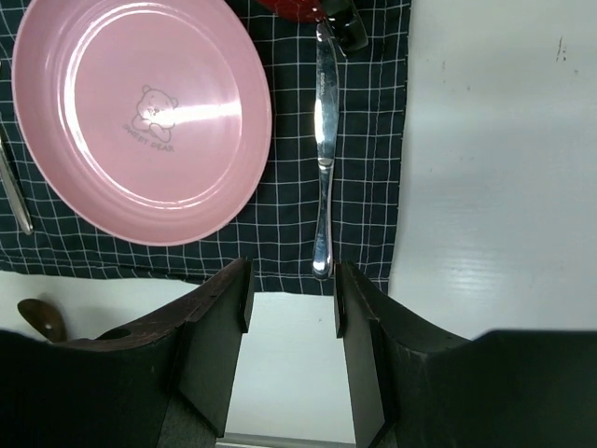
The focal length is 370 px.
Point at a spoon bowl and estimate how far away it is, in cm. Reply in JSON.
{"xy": [42, 318], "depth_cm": 35.3}
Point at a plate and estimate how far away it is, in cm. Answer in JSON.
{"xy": [141, 116], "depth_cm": 28.2}
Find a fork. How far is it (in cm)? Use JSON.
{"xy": [14, 196], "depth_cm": 32.4}
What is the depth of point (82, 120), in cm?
28.9
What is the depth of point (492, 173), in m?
0.258
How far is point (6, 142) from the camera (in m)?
0.309
